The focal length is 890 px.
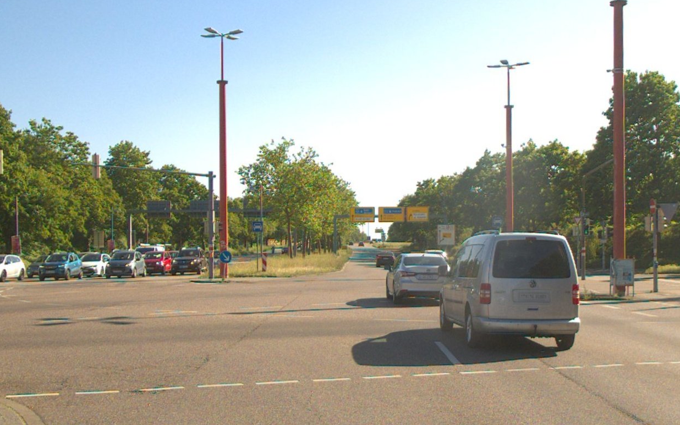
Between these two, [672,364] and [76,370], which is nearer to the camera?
[76,370]

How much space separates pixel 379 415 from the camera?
8.58 meters

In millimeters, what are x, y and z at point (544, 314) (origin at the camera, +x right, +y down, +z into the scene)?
(3112, 1476, 13397)

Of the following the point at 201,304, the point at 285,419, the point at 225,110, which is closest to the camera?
the point at 285,419

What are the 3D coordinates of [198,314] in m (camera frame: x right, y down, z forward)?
(-3.37, 2.33, 21.20)

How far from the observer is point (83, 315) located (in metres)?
21.1

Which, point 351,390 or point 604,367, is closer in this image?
point 351,390

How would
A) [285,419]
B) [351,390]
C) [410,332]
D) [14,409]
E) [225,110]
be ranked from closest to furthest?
1. [285,419]
2. [14,409]
3. [351,390]
4. [410,332]
5. [225,110]

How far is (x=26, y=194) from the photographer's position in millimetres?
69280

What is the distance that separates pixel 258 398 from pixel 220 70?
40.2 m

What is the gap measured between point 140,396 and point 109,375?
5.73 feet

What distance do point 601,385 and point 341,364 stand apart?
11.5ft

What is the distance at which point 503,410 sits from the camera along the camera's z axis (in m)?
8.76

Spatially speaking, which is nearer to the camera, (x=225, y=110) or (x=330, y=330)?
(x=330, y=330)

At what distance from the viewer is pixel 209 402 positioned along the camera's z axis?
9.32 metres

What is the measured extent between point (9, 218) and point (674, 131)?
55.2m

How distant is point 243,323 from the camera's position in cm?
1881

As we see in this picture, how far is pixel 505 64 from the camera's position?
55.0 meters

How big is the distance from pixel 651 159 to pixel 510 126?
13702 mm

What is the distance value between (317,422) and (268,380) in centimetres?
261

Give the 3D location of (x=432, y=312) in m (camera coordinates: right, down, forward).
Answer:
(2.32, 2.39, 22.29)

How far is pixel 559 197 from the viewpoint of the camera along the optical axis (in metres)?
73.8

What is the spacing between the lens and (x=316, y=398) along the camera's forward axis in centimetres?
948
